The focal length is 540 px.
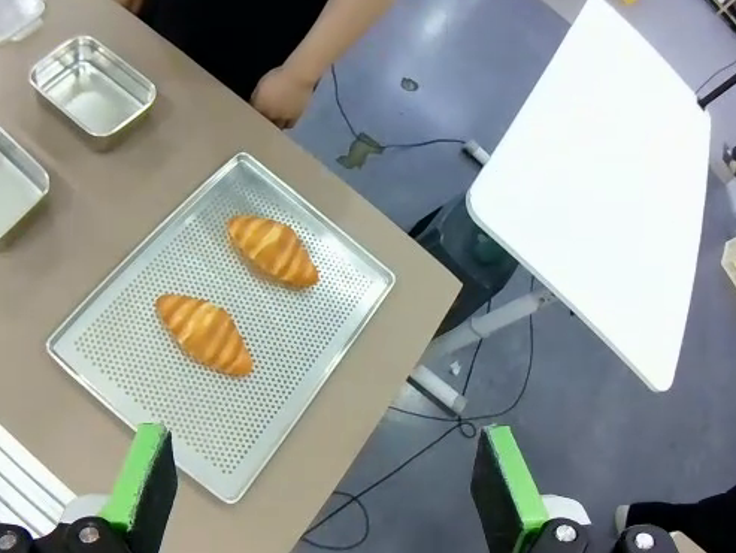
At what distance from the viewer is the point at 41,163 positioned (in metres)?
0.66

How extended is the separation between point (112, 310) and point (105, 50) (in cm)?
40.4

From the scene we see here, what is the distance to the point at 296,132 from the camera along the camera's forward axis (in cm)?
195.1

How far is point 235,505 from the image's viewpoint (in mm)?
619

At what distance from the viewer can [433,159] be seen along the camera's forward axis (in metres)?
2.17

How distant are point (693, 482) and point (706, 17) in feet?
16.76

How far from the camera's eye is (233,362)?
25.69 inches

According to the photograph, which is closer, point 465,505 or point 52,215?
point 52,215

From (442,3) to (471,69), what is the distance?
1.551ft

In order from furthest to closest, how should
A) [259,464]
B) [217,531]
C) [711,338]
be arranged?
[711,338] → [259,464] → [217,531]

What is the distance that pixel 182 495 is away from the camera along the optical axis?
599mm

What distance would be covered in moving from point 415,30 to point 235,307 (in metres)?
2.16

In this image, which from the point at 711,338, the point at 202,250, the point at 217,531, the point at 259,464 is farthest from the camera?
the point at 711,338

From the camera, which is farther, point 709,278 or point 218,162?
point 709,278

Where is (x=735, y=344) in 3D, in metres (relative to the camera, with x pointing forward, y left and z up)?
(2.614, -2.127, -0.384)

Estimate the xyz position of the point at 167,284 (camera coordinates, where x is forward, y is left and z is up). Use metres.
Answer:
(0.683, 0.263, -0.011)

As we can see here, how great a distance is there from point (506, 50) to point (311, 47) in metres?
2.24

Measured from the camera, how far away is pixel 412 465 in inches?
65.43

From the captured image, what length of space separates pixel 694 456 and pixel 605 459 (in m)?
0.67

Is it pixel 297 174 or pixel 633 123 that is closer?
pixel 297 174

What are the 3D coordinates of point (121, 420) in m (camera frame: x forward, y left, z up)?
(0.600, 0.299, -0.177)

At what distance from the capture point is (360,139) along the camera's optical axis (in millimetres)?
2046

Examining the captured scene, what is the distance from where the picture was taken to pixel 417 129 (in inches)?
85.84
